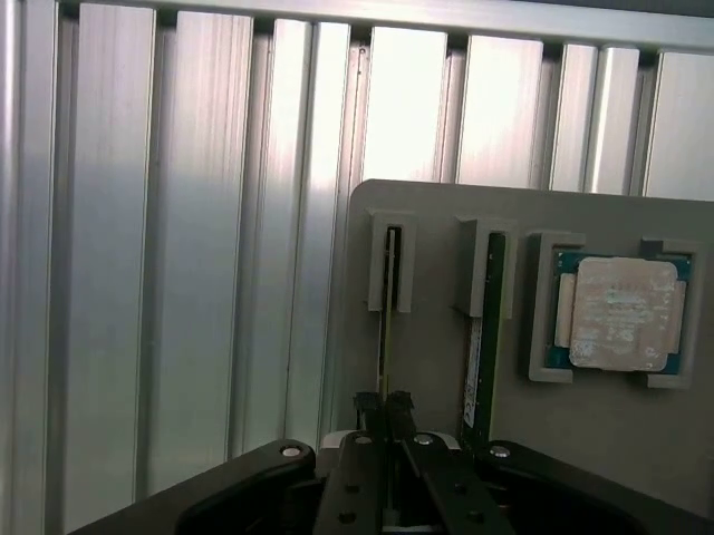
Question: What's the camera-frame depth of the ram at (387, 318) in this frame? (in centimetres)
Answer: 16.0 cm.

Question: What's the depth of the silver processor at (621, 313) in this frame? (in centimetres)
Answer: 16.6 cm.

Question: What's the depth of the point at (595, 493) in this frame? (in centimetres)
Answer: 8.3 cm.

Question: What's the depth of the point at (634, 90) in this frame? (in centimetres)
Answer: 18.3 cm.

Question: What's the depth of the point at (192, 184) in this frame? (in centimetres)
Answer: 18.3 cm.

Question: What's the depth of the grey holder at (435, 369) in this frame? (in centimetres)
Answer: 17.9 cm.

